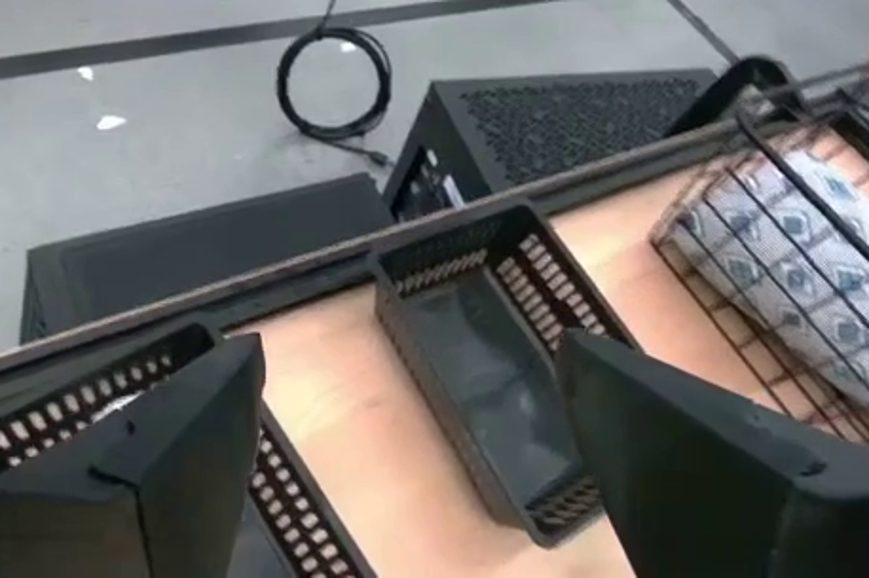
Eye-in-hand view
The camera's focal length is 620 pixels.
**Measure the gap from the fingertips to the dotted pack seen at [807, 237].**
The dotted pack seen at [807, 237] lies roughly 0.375 metres from the fingertips.

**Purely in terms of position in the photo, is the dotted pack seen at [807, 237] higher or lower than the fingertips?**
In the photo, the dotted pack seen at [807, 237] appears higher than the fingertips.

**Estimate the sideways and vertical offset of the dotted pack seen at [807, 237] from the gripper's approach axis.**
The sideways and vertical offset from the gripper's axis to the dotted pack seen at [807, 237] is 0.265 metres to the right and 0.068 metres down.

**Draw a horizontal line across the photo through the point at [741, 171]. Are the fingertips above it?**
No.

